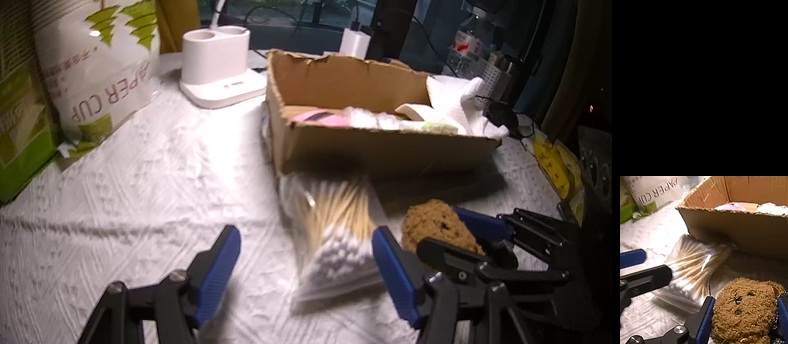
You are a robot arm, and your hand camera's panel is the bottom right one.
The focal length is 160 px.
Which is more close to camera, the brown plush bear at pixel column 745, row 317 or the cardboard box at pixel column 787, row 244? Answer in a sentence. Of the cardboard box at pixel column 787, row 244 and the brown plush bear at pixel column 745, row 317, the one nearer the lens is the brown plush bear.
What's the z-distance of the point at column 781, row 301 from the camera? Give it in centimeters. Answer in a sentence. In this image, the depth of the point at column 781, row 301 is roughly 9.9 centimeters.
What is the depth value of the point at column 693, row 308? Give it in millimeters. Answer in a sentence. The camera is separated from the point at column 693, row 308 by 145 millimeters.
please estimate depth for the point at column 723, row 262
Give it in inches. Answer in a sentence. The distance between the lens and the point at column 723, row 262 is 7.3 inches.
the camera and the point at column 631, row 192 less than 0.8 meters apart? Yes
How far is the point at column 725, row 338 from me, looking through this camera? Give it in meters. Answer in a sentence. Relative to the camera, the point at column 725, row 338 sits at a depth of 0.095 meters.
